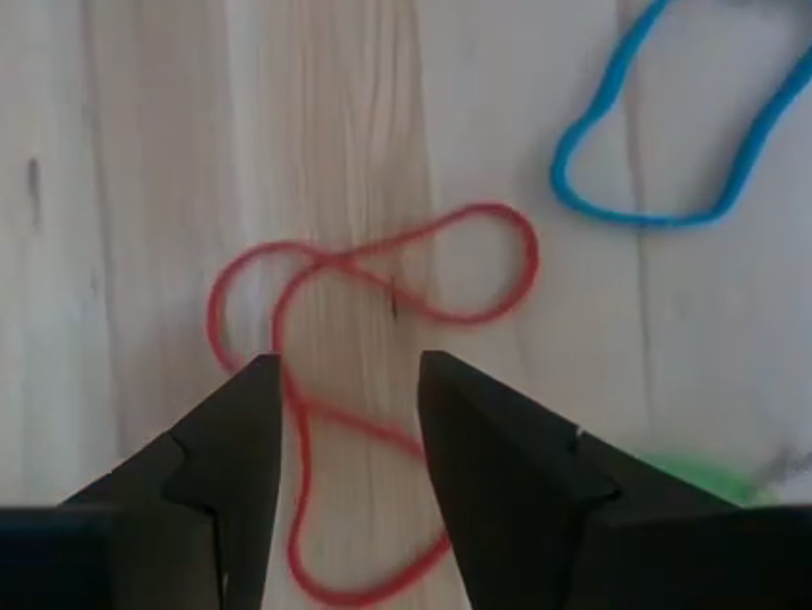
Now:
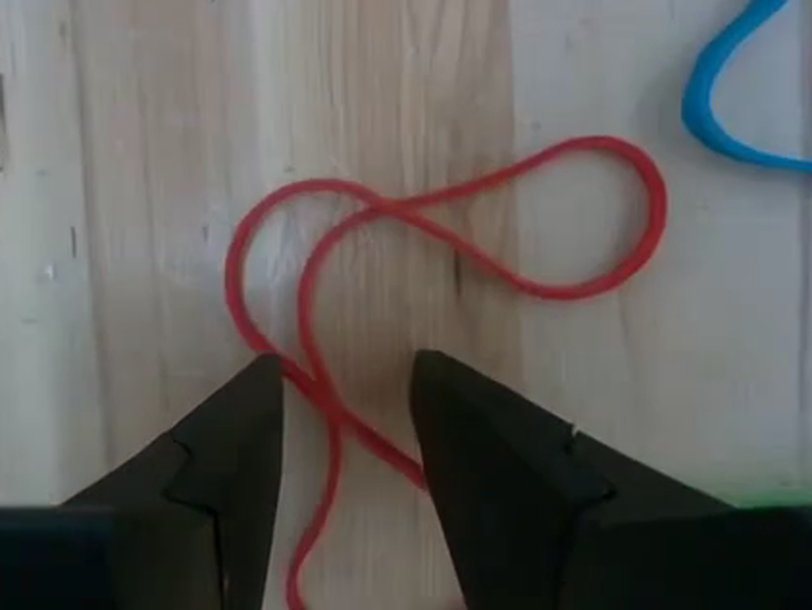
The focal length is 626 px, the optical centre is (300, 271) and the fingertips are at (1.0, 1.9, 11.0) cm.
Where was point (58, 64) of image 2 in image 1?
[82, 152]
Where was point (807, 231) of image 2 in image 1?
[642, 267]
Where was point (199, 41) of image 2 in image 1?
[193, 135]
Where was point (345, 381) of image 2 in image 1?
[312, 391]
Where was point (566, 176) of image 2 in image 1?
[468, 231]
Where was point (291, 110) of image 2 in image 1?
[265, 186]
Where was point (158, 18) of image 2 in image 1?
[162, 118]
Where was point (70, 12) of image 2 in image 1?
[91, 113]
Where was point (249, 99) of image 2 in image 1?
[232, 177]
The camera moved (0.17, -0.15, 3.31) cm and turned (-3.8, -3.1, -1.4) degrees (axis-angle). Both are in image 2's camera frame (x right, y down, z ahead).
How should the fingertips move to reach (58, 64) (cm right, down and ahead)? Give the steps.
Match in image 1: (82, 152)
Lens distortion: small
Without the rotation = (82, 152) rotated by (3.8, 3.1, 1.4) degrees = (120, 106)
Disparity in x = 120 − 58 = 62 px
Pixels from centre = 120 − 300 = -180 px
Depth = (focal length × move right − pixels from centre × move ahead) ÷ disparity = (626 × 0.17 − (-180) × 3.31) ÷ 62 = (106.42 − (-595.8)) ÷ 62 = 702.22 ÷ 62 = 11.3 cm
Right of the camera = (x − centre x) × depth ÷ focal length = (58 − 300) × 11.3 ÷ 626 = -4.4 cm
Down from the camera = (y − centre y) × depth ÷ focal length = (64 − 271) × 11.3 ÷ 626 = -3.7 cm
From the fingertips = (right, down, depth) − fingertips = (-4.4, -3.7, 11.3) − (1.0, 1.9, 11.0) = (-5.4, -5.6, 0.3) cm
Between the fingers? no
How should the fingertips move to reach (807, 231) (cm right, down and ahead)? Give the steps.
Match in image 1: (642, 267)
Lens distortion: small
Without the rotation = (642, 267) rotated by (3.8, 3.1, 1.4) degrees = (689, 234)
Disparity in x = 689 − 807 = -118 px
Pixels from centre = 689 − 300 = 389 px
Depth = (focal length × move right − pixels from centre × move ahead) ÷ disparity = (626 × 0.17 − 389 × 3.31) ÷ (-118) = (106.42 − 1287.59) ÷ (-118) = -1181.17 ÷ (-118) = 10.0 cm
Right of the camera = (x − centre x) × depth ÷ focal length = (807 − 300) × 10.0 ÷ 626 = 8.1 cm
Down from the camera = (y − centre y) × depth ÷ focal length = (231 − 271) × 10.0 ÷ 626 = -0.6 cm
From the fingertips = (right, down, depth) − fingertips = (8.1, -0.6, 10.0) − (1.0, 1.9, 11.0) = (7.1, -2.5, -1.0) cm
Between the fingers? no
